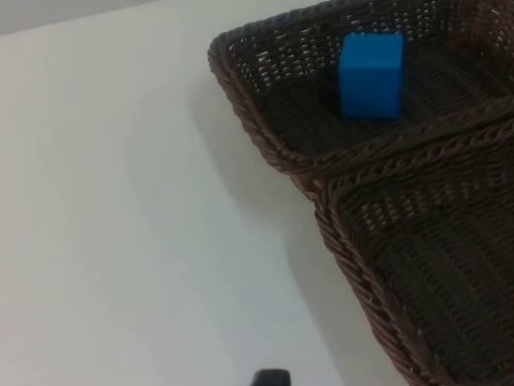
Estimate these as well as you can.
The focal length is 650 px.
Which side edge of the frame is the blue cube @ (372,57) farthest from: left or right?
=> left
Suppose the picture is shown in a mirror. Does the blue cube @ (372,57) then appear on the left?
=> yes
